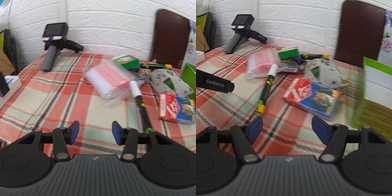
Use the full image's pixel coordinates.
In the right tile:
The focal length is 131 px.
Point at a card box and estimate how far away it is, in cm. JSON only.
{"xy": [312, 97], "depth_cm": 23.4}
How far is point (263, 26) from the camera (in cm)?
54.9
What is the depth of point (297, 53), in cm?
35.6
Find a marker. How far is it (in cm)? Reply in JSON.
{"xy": [266, 90], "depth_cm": 25.2}
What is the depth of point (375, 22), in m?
0.340
